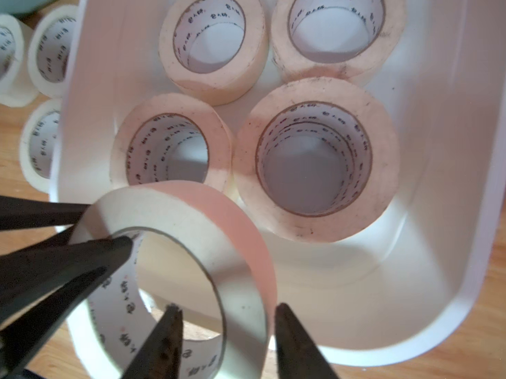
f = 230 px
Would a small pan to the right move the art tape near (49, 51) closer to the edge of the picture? Yes
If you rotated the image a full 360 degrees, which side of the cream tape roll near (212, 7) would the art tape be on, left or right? Left
